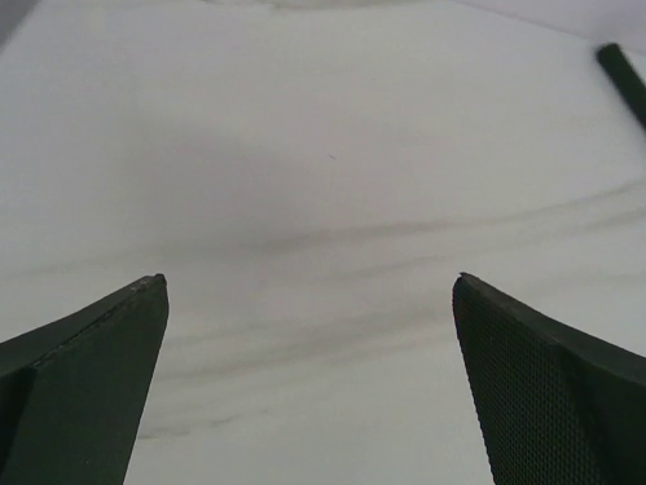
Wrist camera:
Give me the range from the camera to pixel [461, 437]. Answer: Depth: 28.7 centimeters.
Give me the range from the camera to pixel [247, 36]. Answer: Depth: 39.8 centimeters.
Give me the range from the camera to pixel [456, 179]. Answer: Depth: 36.6 centimeters.
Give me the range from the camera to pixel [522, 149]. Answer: Depth: 39.0 centimeters.
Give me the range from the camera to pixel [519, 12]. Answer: Depth: 46.0 centimeters.
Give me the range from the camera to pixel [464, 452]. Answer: Depth: 28.4 centimeters.
